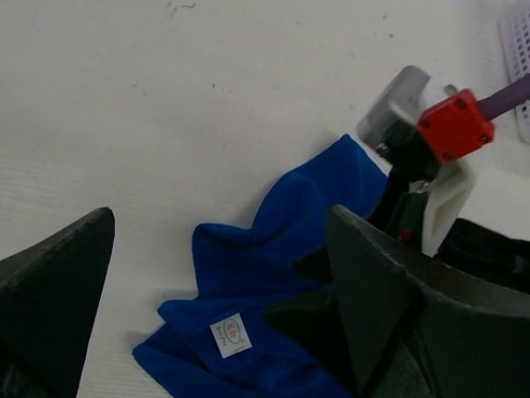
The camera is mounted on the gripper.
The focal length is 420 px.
Estimate the distance between the camera and the blue towel. Answer in a sentence.
The depth of the blue towel is 36.8 cm.
Estimate the distance between the camera and the white table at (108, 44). Answer in a sentence.
The depth of the white table is 39.3 cm.
Estimate the distance between the camera and the red block. Answer in a sentence.
The depth of the red block is 13.0 cm.
Estimate the distance between the camera and the small white tag. Answer in a sentence.
The depth of the small white tag is 33.2 cm.
Estimate the distance between the camera and the white basket. Answer in a sentence.
The depth of the white basket is 53.5 cm.
Measured side to side, is the small white tag larger than 4.2 cm? Yes or no?
no
